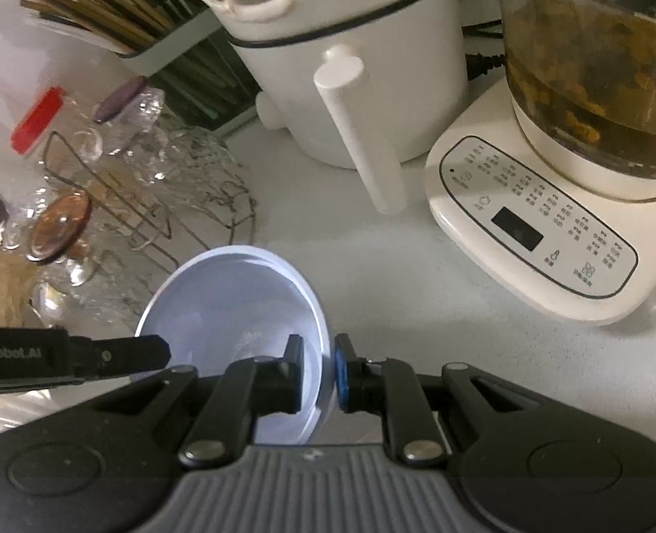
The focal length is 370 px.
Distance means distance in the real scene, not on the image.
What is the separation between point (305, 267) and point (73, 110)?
31.3cm

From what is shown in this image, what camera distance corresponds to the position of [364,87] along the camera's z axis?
0.154m

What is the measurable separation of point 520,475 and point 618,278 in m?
0.166

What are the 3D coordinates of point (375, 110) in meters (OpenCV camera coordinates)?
(0.024, -0.076, 0.169)

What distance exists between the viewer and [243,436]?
63 millimetres

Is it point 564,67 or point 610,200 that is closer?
point 564,67

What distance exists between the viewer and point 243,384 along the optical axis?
8.3 centimetres

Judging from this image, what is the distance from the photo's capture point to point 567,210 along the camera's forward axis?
180 millimetres

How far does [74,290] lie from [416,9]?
0.291 metres

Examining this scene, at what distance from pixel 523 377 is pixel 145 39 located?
0.403 meters

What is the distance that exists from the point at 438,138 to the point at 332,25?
0.125 meters

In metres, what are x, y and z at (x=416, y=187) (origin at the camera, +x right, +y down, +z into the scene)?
(0.065, -0.058, 0.264)

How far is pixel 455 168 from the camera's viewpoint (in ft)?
0.719

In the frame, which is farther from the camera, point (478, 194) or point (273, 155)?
point (273, 155)

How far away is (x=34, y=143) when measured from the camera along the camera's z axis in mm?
292

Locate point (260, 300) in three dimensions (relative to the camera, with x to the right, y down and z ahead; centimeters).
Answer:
(-3.4, 1.8, 18.7)

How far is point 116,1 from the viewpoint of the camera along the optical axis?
24.1 cm

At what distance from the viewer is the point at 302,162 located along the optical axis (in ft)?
1.044

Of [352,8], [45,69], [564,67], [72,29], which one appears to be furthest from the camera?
[45,69]

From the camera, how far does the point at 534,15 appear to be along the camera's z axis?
128mm

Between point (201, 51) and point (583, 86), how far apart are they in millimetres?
316

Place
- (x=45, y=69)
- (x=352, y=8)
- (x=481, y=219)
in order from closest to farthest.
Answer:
(x=352, y=8), (x=481, y=219), (x=45, y=69)

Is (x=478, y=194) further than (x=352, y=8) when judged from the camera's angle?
Yes
